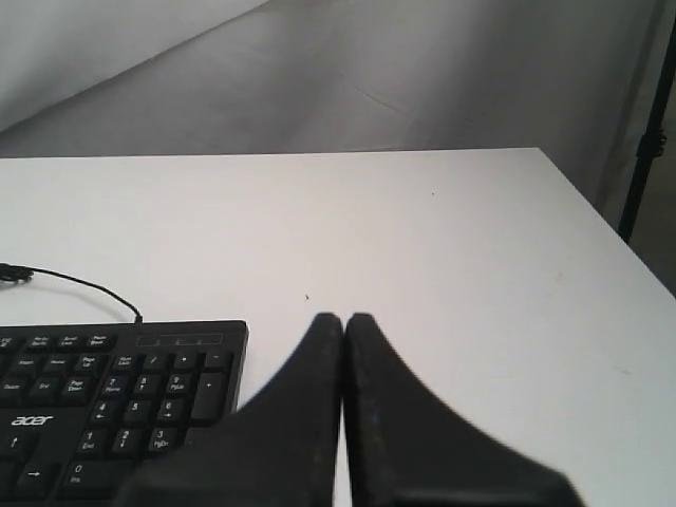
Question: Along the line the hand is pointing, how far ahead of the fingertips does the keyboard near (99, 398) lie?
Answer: Estimated 16.1 centimetres.

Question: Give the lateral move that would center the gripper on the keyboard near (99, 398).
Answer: Close to 14.2 centimetres to the left.

